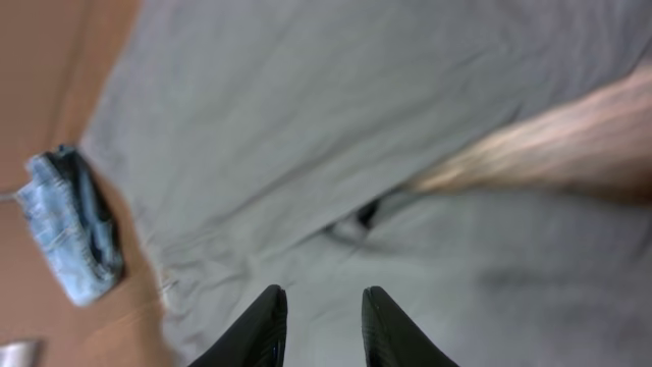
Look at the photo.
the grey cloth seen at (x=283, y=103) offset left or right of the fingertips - left by 30 millimeters
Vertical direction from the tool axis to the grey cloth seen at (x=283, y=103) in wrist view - up
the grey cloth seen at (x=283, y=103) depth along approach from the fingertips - 176 millimeters
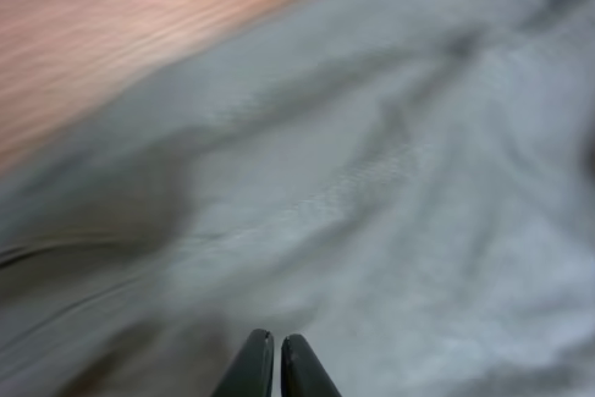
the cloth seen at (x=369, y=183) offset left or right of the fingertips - right by 44 millimeters
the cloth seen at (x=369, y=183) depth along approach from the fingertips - 108 millimeters
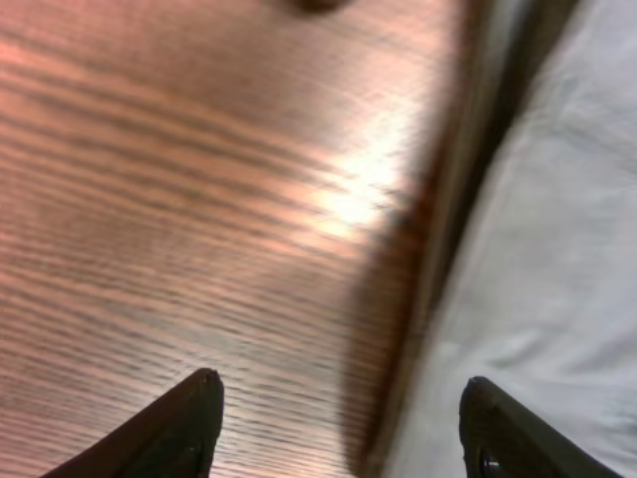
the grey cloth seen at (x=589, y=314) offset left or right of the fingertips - right by 94 millimeters
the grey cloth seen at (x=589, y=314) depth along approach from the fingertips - 65 millimeters
